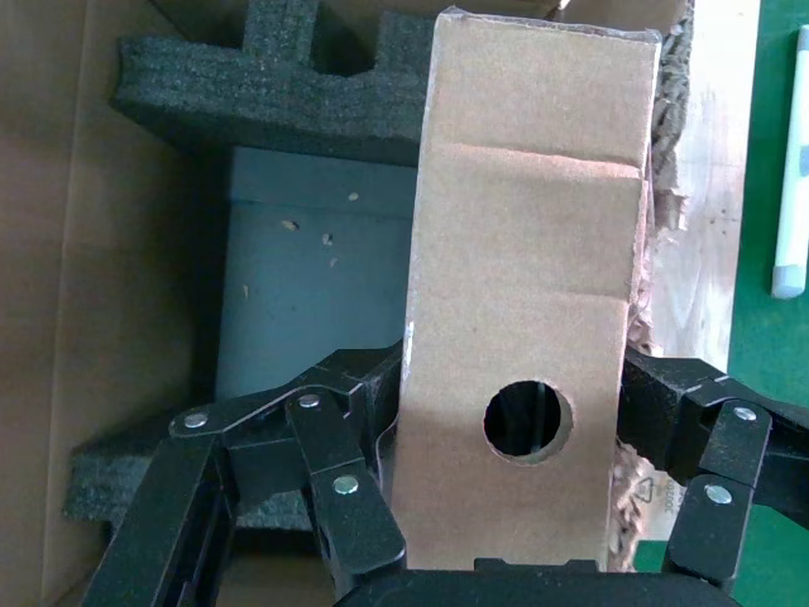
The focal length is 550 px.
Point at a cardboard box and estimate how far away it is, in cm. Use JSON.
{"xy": [537, 120], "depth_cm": 12.1}
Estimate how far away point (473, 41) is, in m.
0.12
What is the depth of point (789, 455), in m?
0.10
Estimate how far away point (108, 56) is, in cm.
33.6
